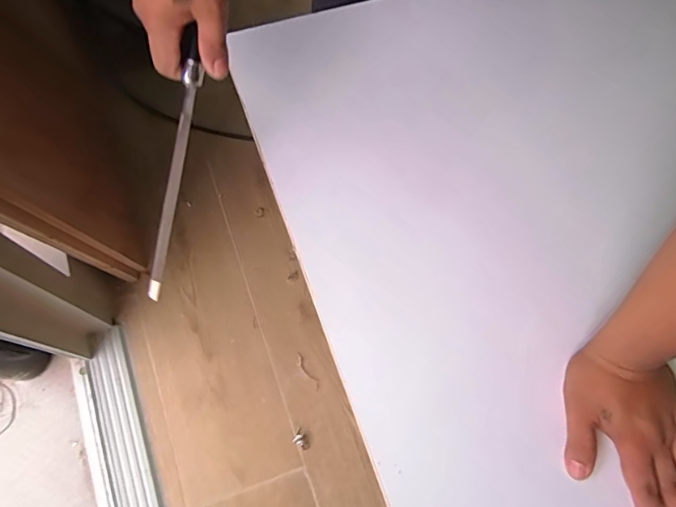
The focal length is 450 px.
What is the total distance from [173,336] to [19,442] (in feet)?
1.042

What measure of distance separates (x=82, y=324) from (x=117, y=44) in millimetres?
612

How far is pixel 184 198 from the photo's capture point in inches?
35.11

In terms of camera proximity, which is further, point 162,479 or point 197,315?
point 197,315

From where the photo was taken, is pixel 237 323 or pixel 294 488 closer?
pixel 294 488

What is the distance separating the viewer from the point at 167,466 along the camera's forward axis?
2.416 feet

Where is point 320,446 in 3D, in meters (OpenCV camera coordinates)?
(-0.031, 0.329, 0.771)

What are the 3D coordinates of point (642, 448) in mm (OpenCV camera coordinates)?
(256, 165, 400)

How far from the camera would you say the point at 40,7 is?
32.39 inches

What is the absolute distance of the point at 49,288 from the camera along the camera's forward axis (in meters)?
0.622

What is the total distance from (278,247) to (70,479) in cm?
54.3

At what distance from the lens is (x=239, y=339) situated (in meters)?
0.821

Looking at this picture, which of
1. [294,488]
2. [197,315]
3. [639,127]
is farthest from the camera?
[197,315]

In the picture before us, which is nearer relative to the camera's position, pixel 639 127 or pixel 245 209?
pixel 639 127

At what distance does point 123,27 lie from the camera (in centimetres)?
95.9

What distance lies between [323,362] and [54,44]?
0.810m

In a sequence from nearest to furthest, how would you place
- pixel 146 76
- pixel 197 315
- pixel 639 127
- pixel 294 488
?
pixel 639 127 → pixel 294 488 → pixel 197 315 → pixel 146 76

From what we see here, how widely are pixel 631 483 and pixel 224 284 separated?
670 mm

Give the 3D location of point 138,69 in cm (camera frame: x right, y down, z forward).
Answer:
(-45.1, -41.5, 99.6)

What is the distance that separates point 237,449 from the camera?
76.2 centimetres

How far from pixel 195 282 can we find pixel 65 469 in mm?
386

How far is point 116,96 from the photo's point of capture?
0.972 meters

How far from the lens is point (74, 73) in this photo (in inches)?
35.57
